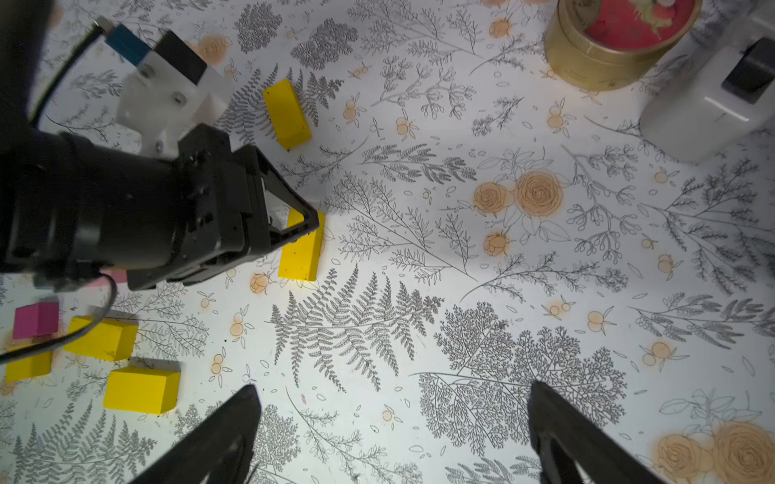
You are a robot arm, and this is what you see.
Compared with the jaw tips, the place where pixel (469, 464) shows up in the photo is lower.
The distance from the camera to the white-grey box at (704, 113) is 19 cm.
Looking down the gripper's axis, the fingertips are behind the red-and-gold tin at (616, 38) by 20 cm.
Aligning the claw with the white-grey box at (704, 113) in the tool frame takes 22 cm right and 8 cm up.
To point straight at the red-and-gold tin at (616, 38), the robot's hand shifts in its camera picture up.
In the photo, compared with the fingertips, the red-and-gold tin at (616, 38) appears higher.
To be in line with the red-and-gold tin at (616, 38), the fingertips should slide 17 cm right.
